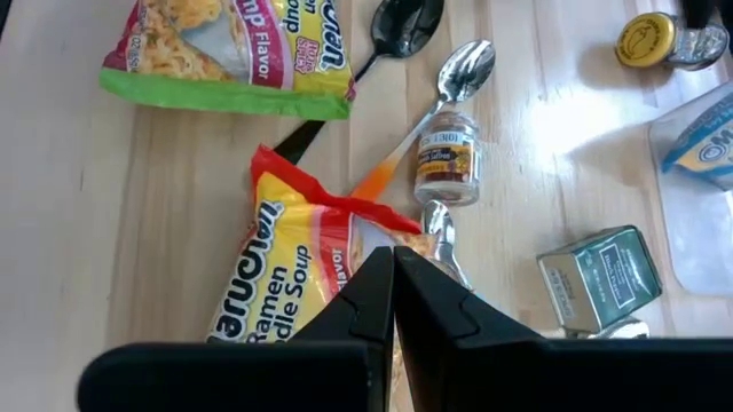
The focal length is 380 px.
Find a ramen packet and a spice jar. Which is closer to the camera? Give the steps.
Ramen packet: at (245, 56), depth ≈ 18.3 cm
Spice jar: at (451, 148), depth ≈ 23.3 cm
Depths: 18.3 < 23.3
Closer: ramen packet
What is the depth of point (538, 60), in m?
0.340
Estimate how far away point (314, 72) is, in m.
0.195
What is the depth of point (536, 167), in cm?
30.7
